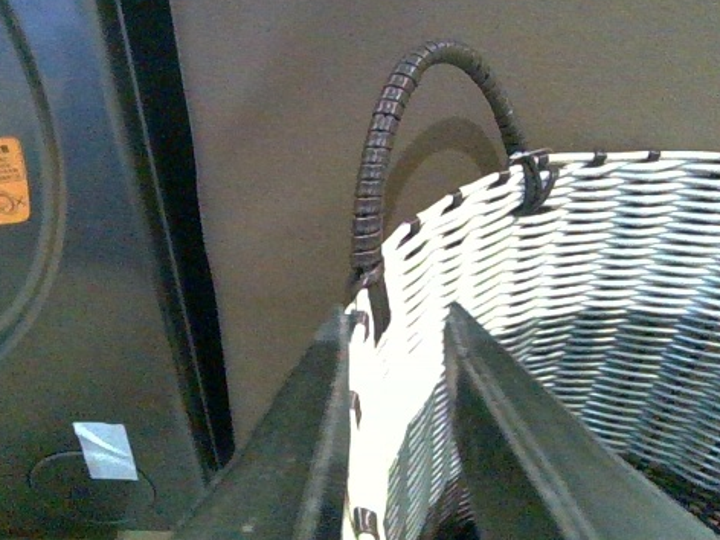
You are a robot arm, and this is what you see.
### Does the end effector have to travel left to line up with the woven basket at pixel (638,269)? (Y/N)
N

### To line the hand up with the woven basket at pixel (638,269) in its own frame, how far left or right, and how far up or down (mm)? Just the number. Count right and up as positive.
(187, -171)

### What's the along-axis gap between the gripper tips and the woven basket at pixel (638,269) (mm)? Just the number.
231

